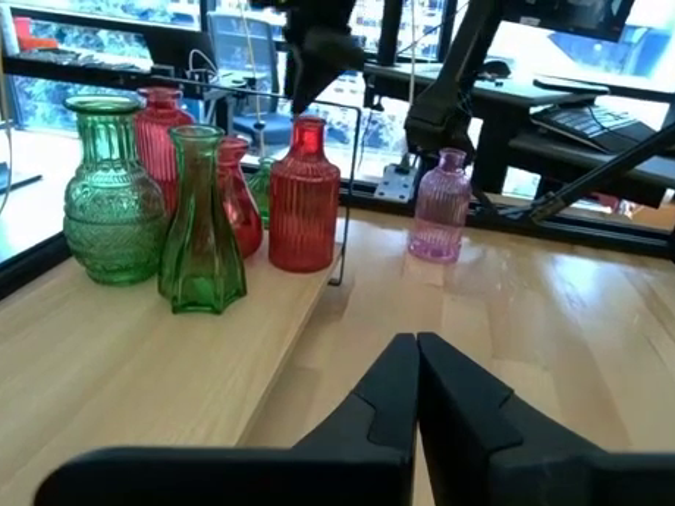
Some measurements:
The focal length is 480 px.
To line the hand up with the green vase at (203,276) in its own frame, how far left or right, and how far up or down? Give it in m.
left: 0.13 m / down: 0.07 m
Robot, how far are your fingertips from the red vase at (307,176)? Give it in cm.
roughly 30 cm
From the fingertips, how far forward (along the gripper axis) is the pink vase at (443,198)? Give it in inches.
roughly 17 in
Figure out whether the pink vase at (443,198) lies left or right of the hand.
right
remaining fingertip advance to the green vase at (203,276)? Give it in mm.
roughly 227 mm
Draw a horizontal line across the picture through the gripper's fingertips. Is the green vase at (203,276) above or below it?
above
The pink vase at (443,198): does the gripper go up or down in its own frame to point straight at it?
down
